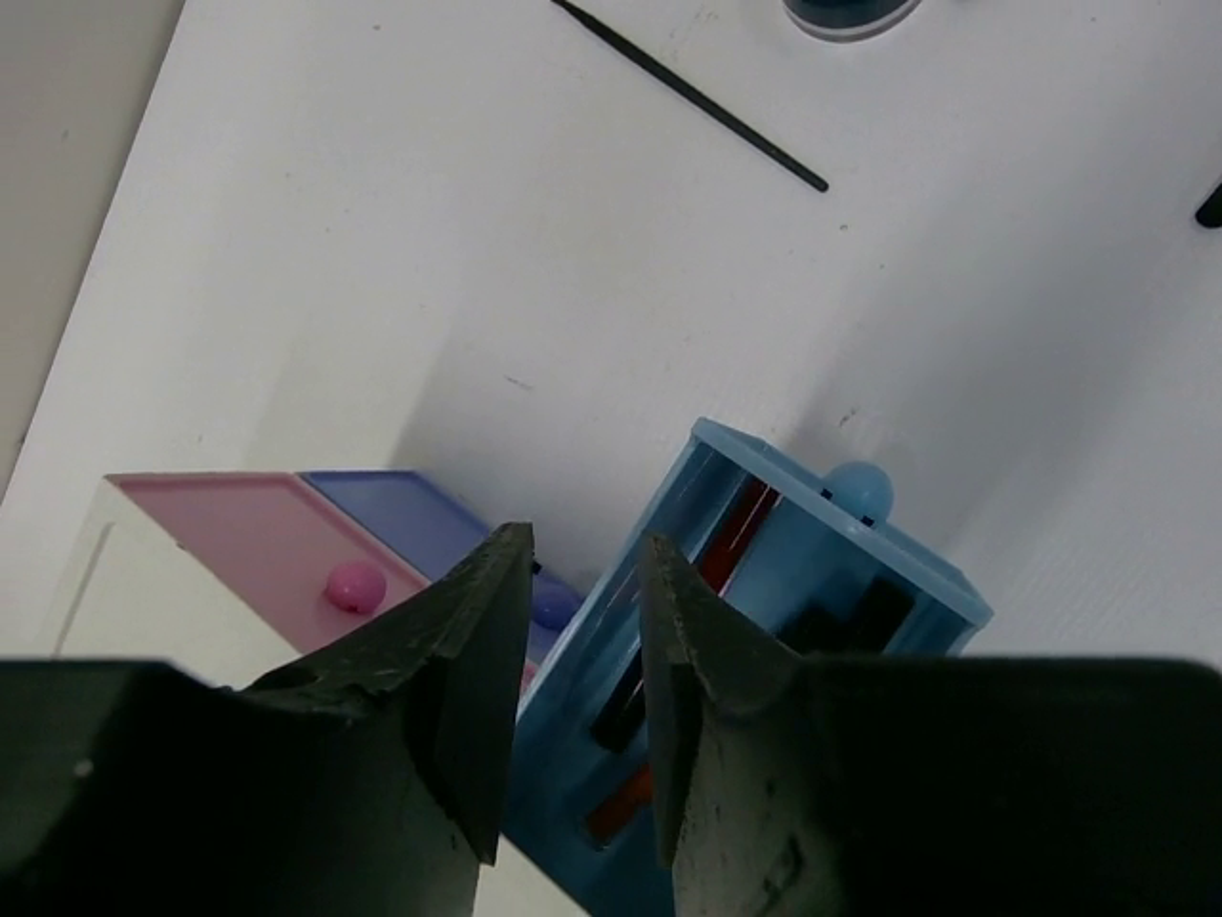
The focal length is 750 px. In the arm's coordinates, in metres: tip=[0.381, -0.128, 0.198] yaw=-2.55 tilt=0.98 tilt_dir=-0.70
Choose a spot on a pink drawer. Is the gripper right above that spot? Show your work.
Pink drawer: pixel (264, 533)
Where the gripper would land: (702, 530)
Error right in the picture ≈ -0.145 m
Error up in the picture ≈ -0.003 m
Picture right, in the arm's axes = (cos(yaw), sin(yaw)) = (cos(-2.55), sin(-2.55)) = (-0.830, -0.558)
Picture up, in the arm's axes = (-sin(yaw), cos(yaw)) = (0.558, -0.830)
Move = error right × picture right + error up × picture up = -0.145 × (-0.830, -0.558) + (-0.003) × (0.558, -0.830) = (0.119, 0.083) m
New position = tip + move = (0.381, -0.128) + (0.119, 0.083) = (0.500, -0.045) m
Length of the move = √(0.119² + 0.083²) = 0.145 m
Lined up (within 0.02 m)? 0.145 ≥ 0.02, so no
